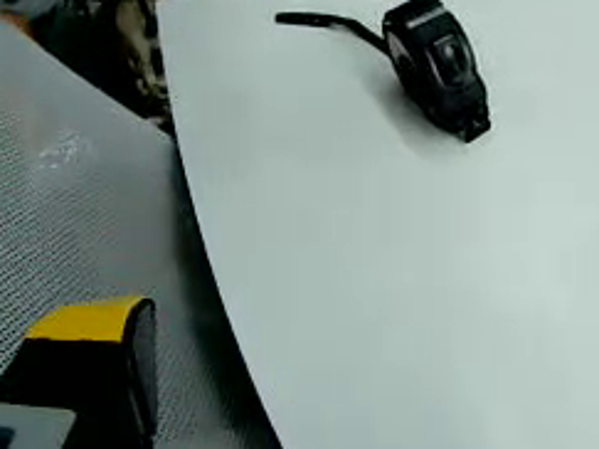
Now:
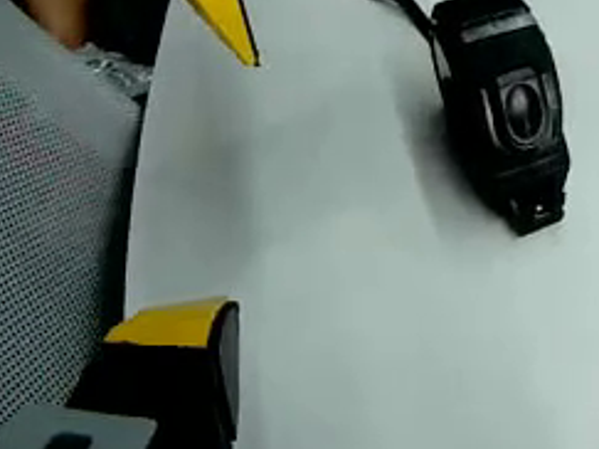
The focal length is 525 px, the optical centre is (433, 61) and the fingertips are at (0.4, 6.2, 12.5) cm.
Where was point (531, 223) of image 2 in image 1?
[472, 133]
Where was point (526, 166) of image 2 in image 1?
[460, 95]
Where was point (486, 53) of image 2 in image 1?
[424, 31]
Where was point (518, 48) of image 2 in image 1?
[442, 25]
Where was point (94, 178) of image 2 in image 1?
[153, 186]
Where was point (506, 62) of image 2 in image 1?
[437, 34]
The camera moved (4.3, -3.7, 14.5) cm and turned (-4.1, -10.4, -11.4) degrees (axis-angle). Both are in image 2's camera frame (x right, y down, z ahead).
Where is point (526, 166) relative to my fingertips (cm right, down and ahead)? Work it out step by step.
Match in image 1: (460, 95)
Lens distortion: small
Without the rotation = (460, 95) rotated by (4.1, 10.4, 11.4) degrees = (553, 72)
Parallax in y = 72 - 166 = -94 px
Pixels from centre = 72 - 61 = 11 px
Depth = (focal length * move down - pixels from centre * move ahead) / parallax = (525 * (-3.7) - 11 * 14.5) / (-94) = (-1942.5 - 159.5) / (-94) = -2102 / (-94) = 22.4 cm
Right of the camera ~ 4.1 cm
Down from the camera ~ 4.6 cm
From the fingertips = (right, down, depth) - fingertips = (4.1, 4.6, 22.4) - (0.4, 6.2, 12.5) = (3.7, -1.6, 9.9) cm
Between the fingers? no
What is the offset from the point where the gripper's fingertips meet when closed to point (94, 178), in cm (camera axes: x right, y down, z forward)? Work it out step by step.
Match in image 1: (153, 186)
Lens distortion: too large to triangulate
Estimated depth ~ 27.7 cm
Right of the camera ~ -21.5 cm
Down from the camera ~ 7.4 cm
From the fingertips = (right, down, depth) - fingertips = (-21.5, 7.4, 27.7) - (0.4, 6.2, 12.5) = (-21.9, 1.2, 15.2) cm
Between the fingers? no
